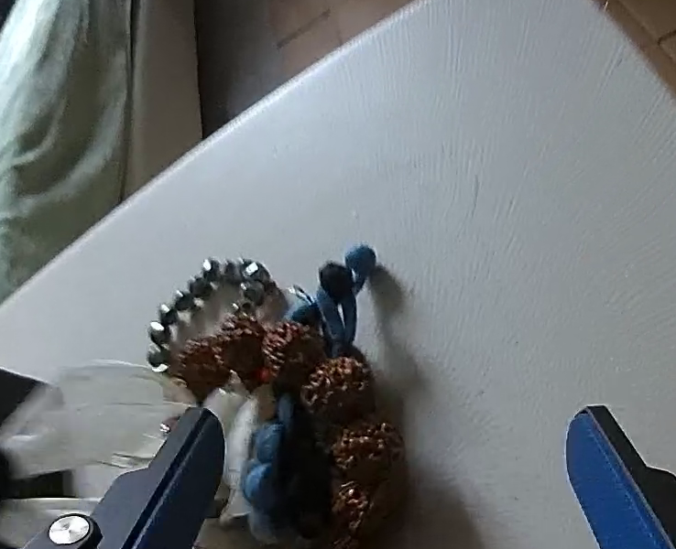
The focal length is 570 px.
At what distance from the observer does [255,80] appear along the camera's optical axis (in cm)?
103.7

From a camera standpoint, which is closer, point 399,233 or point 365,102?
point 399,233

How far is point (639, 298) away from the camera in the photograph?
136 millimetres

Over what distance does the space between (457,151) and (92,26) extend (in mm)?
736

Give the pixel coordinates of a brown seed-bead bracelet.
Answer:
[356, 401]

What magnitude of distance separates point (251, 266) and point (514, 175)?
0.334ft

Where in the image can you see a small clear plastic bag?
[100,410]

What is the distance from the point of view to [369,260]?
18.6 cm

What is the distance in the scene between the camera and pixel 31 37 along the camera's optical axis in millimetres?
625

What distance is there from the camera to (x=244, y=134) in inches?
10.05

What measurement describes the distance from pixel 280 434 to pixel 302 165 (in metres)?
0.118

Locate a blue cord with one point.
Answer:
(333,296)

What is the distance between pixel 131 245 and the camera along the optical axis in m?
0.278

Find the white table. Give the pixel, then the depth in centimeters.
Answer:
(521, 154), 17.1 centimeters

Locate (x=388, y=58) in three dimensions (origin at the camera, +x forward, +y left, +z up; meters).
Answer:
(0.219, -0.020, 0.089)

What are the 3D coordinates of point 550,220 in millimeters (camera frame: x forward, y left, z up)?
(159, -63, 16)

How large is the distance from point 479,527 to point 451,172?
113 millimetres

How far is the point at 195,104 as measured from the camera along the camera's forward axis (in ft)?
2.967

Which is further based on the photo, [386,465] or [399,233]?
[399,233]

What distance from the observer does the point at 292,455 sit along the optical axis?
14.5 cm

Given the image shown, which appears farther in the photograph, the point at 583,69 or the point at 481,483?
the point at 583,69
